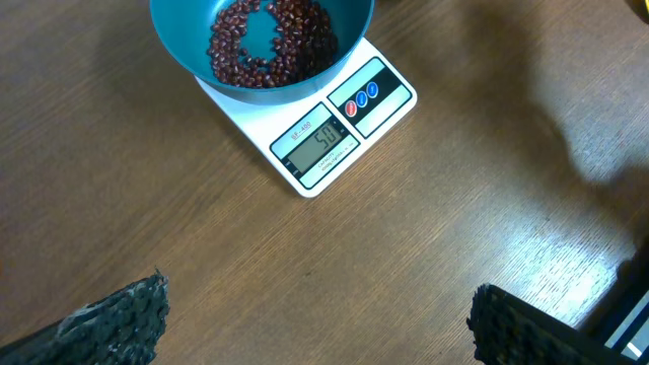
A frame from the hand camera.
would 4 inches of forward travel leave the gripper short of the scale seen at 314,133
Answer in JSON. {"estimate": true}
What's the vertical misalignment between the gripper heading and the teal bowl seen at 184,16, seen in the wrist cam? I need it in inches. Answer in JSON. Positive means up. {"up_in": 3.0}
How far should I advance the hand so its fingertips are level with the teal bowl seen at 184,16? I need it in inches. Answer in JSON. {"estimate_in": 9.3}
